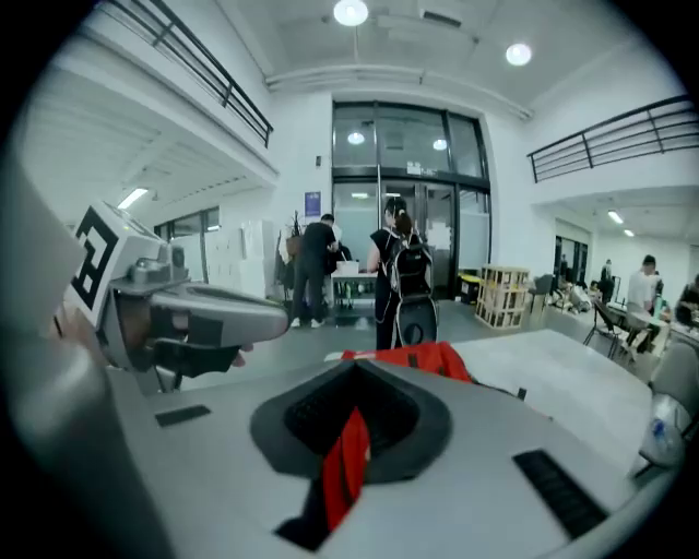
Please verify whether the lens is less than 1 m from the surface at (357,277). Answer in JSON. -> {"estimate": false}
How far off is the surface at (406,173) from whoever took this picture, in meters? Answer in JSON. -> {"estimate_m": 2.79}
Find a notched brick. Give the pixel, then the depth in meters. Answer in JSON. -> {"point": null, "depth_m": null}
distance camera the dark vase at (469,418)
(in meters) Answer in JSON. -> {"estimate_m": null}
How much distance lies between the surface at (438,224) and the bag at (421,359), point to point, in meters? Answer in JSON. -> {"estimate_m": 3.39}
